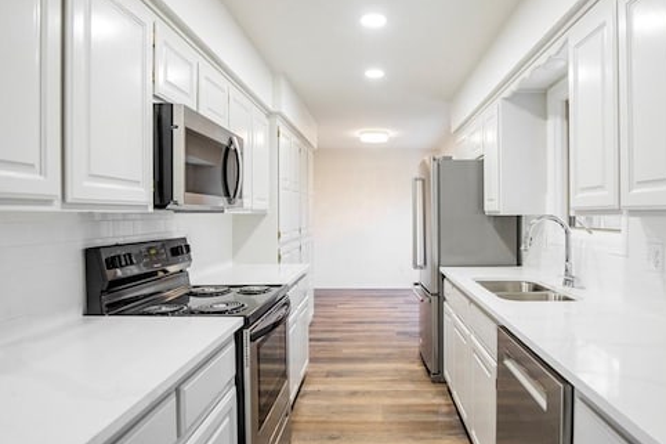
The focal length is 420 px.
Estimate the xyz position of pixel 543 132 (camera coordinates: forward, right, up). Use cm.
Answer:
(278, 144, 61)

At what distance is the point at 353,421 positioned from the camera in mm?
2713

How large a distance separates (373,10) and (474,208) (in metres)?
1.61

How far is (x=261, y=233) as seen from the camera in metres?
3.71

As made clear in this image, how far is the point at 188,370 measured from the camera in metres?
1.23

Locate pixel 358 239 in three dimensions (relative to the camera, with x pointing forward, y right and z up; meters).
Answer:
(7.53, 0.48, -0.32)

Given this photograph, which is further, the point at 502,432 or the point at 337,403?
the point at 337,403

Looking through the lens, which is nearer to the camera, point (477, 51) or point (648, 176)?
point (648, 176)

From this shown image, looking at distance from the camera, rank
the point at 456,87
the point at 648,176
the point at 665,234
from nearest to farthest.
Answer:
the point at 648,176
the point at 665,234
the point at 456,87

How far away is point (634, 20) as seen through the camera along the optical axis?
4.29 ft

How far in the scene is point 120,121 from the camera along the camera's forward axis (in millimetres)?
1522

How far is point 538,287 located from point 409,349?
1.91 meters

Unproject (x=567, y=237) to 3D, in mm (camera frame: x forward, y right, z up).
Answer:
(2250, 1300, -84)

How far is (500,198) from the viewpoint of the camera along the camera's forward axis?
9.19 feet

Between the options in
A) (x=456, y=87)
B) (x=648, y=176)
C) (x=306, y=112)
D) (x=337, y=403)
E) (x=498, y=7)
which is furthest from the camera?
(x=306, y=112)

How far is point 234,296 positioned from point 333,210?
541cm

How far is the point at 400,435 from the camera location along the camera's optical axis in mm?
2521

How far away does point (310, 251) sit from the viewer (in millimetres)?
5488

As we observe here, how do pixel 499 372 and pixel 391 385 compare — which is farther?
pixel 391 385

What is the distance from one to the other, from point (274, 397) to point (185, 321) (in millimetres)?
711

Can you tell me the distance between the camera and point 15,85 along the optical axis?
1.10m

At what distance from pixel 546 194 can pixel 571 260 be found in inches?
25.0

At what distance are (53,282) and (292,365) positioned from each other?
58.7 inches
